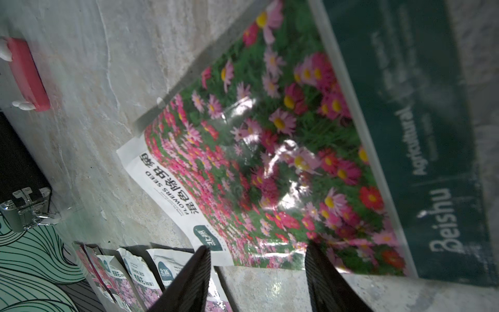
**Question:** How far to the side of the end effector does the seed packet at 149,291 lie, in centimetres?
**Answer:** Left 14.3 cm.

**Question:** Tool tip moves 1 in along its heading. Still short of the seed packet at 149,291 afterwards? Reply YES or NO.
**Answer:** YES.

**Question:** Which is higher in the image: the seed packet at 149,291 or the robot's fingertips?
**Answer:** The robot's fingertips.

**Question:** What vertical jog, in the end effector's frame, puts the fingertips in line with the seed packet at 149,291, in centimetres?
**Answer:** Down 17.5 cm.

